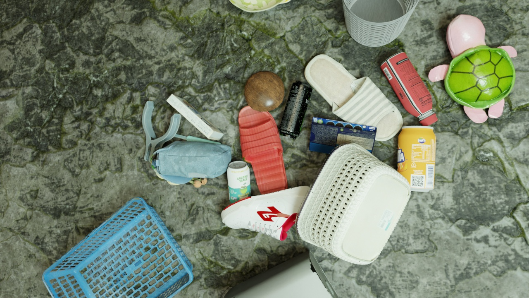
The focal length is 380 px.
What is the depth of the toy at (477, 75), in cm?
83.1
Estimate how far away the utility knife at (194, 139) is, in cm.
100.5
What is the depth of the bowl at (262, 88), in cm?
94.8
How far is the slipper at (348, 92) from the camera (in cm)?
90.6
